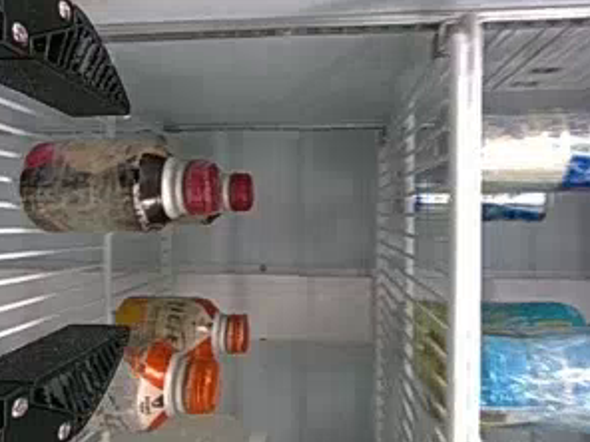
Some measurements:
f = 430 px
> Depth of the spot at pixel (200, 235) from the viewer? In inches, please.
The spot at pixel (200, 235) sits about 23.1 inches away.
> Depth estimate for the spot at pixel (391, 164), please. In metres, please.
About 0.483 metres from the camera.
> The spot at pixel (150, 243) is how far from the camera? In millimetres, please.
Roughly 579 millimetres.
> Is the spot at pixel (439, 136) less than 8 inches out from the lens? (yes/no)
no
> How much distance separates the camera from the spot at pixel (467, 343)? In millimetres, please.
About 217 millimetres.
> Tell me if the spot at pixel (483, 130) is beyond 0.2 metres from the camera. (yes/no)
yes
